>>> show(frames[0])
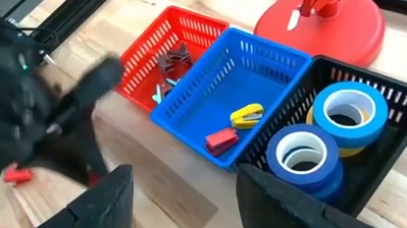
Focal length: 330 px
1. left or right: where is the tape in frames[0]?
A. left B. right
B. right
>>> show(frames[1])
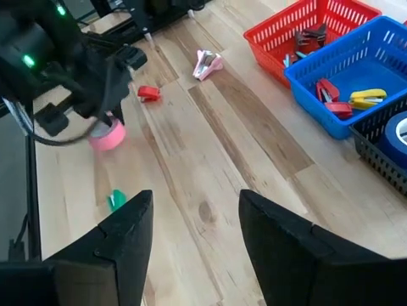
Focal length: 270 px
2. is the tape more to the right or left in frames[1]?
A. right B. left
B. left
